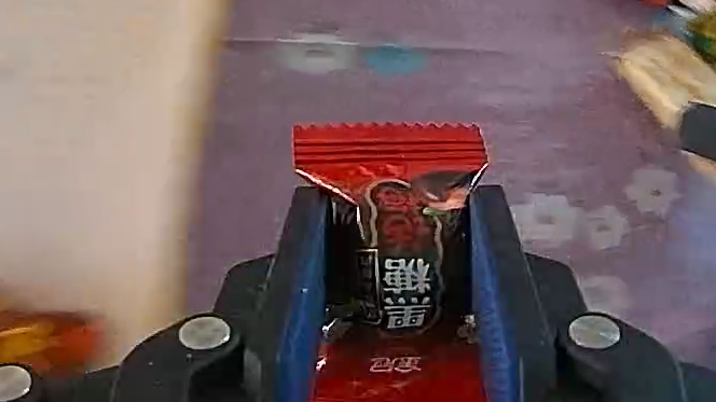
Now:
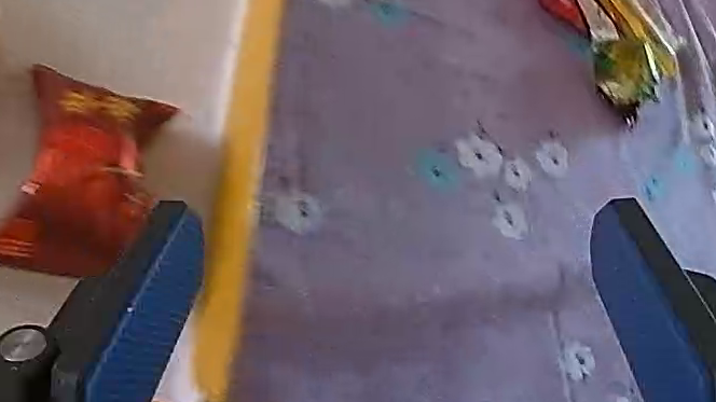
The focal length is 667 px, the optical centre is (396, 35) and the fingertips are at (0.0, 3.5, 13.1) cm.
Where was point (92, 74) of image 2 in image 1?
[9, 240]
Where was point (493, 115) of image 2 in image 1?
[557, 158]
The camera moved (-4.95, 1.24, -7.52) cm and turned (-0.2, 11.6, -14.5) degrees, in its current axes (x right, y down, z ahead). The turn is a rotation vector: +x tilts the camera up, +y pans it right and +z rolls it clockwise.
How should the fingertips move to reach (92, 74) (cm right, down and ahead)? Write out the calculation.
In image 1: (9, 240)
Lens distortion: too large to triangulate
Depth by eye: about 21.3 cm
Right of the camera: about -10.5 cm
Down from the camera: about 1.4 cm
Offset = (right, down, depth) - fingertips = (-10.5, 1.4, 21.3) - (0.0, 3.5, 13.1) = (-10.5, -2.1, 8.2) cm
Would closing now pinch that exact spot? no
